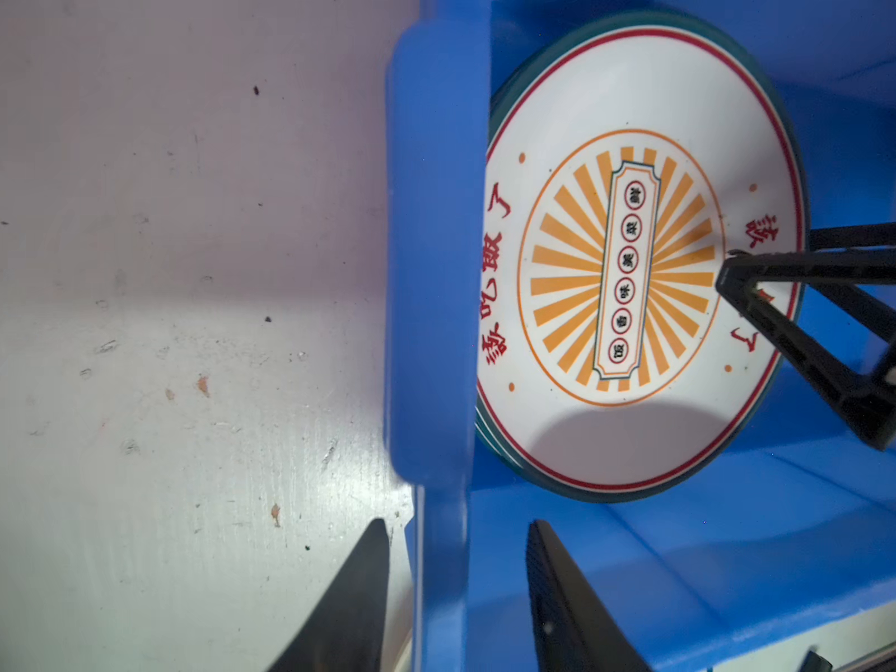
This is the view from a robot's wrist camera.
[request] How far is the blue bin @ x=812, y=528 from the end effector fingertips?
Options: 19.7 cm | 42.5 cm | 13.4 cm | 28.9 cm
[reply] 19.7 cm
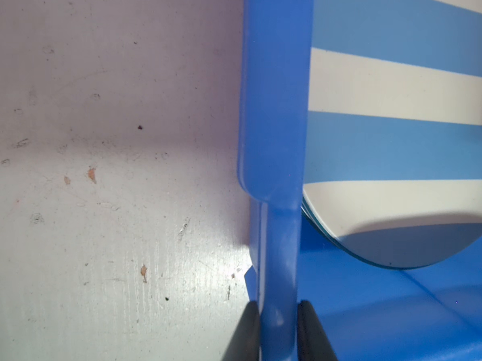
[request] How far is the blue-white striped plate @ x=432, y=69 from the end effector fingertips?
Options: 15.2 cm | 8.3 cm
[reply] 15.2 cm
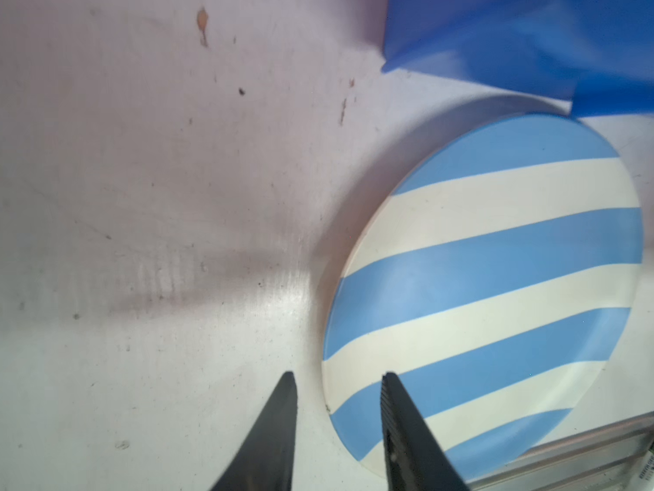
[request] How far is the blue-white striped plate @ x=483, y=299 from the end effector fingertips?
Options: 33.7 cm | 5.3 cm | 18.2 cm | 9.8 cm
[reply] 9.8 cm
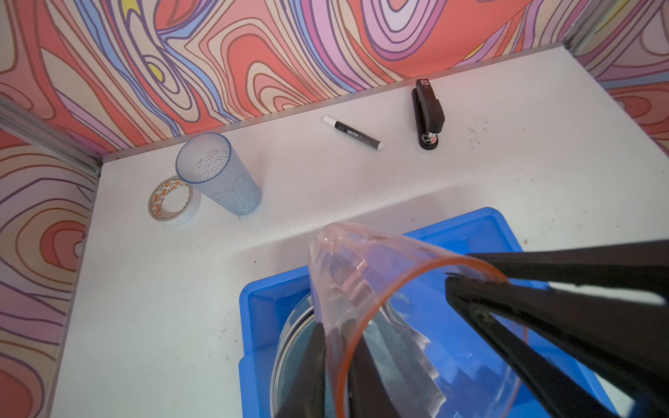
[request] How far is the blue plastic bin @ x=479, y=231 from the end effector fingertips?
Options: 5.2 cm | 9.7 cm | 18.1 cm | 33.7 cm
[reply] 33.7 cm
